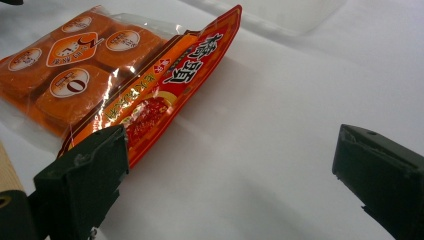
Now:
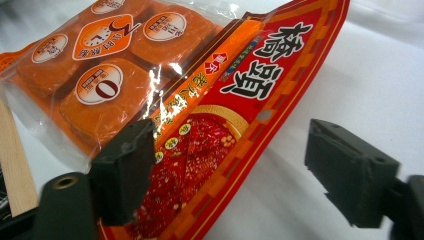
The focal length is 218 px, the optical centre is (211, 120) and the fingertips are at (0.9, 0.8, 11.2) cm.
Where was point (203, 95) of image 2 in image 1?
[151, 87]
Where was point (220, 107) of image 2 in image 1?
[161, 92]
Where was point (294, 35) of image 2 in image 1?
[213, 42]
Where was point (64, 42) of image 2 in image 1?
[38, 54]
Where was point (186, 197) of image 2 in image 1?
[132, 144]
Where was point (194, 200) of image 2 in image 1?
[137, 144]
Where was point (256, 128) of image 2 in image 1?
[180, 98]
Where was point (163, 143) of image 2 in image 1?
[120, 120]
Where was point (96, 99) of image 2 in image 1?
[67, 93]
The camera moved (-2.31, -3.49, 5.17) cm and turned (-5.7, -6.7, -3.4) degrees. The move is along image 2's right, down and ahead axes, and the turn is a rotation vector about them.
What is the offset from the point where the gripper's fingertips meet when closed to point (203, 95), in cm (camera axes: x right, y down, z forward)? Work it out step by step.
Same point in image 1: (151, 87)
Lens distortion: small
With the camera's turn undone = (151, 87) rotated by (5.7, 6.7, 3.4) degrees = (179, 63)
Parallax in y = 63 - 95 = -32 px
Pixels from centre = 63 - 120 = -57 px
Depth = (focal length * move down - pixels from centre * move ahead) / parallax = (218 * (-3.49) - (-57) * 5.17) / (-32) = (-760.82 - (-294.69)) / (-32) = -466.13 / (-32) = 14.6 cm
Right of the camera = (x - centre x) * depth / focal length = (203 - 211) * 14.6 / 218 = -0.5 cm
Down from the camera = (y - centre y) * depth / focal length = (95 - 120) * 14.6 / 218 = -1.7 cm
Offset = (right, down, depth) - fingertips = (-0.5, -1.7, 14.6) - (0.9, 0.8, 11.2) = (-1.4, -2.5, 3.4) cm
Is that point where the fingertips would close? no
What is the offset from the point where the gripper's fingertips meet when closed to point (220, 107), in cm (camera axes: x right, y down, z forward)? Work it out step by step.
Same point in image 1: (161, 92)
Lens distortion: small
With the camera's turn undone = (161, 92) rotated by (5.7, 6.7, 3.4) degrees = (189, 68)
Parallax in y = 68 - 107 = -39 px
Pixels from centre = 68 - 120 = -52 px
Depth = (focal length * move down - pixels from centre * move ahead) / parallax = (218 * (-3.49) - (-52) * 5.17) / (-39) = (-760.82 - (-268.84)) / (-39) = -491.98 / (-39) = 12.6 cm
Right of the camera = (x - centre x) * depth / focal length = (220 - 211) * 12.6 / 218 = 0.5 cm
Down from the camera = (y - centre y) * depth / focal length = (107 - 120) * 12.6 / 218 = -0.8 cm
Offset = (right, down, depth) - fingertips = (0.5, -0.8, 12.6) - (0.9, 0.8, 11.2) = (-0.4, -1.6, 1.4) cm
Is that point where the fingertips would close? no
